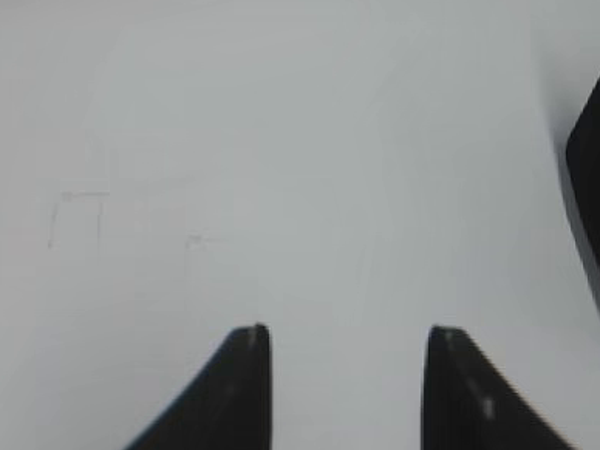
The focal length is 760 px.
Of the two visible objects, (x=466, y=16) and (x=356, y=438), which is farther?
(x=466, y=16)

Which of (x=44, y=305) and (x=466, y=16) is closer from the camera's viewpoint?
(x=44, y=305)

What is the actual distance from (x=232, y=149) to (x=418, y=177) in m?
0.103

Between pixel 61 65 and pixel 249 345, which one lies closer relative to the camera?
pixel 249 345

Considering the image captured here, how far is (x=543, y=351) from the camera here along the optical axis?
35.2cm

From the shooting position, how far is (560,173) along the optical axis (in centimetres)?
41.4

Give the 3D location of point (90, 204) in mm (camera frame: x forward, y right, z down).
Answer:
(389, -105, -10)

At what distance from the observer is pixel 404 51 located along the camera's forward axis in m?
0.470

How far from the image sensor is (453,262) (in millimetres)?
381

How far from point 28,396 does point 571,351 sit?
0.789 ft

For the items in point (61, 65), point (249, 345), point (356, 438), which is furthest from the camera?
point (61, 65)

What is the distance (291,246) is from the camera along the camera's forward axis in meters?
0.381

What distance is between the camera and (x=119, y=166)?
40.4cm

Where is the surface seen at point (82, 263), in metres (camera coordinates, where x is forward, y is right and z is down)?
(0.369, -0.103, 0.018)

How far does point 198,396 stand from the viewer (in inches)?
3.76

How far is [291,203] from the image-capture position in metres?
0.397

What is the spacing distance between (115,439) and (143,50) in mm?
238

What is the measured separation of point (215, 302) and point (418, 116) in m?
0.167

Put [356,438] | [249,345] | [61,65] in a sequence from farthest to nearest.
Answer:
[61,65] → [356,438] → [249,345]

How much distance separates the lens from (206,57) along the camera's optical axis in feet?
1.498

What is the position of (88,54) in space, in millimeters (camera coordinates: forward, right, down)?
(454, -125, -101)

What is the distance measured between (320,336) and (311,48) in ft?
0.649

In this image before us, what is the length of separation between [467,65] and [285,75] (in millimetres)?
114
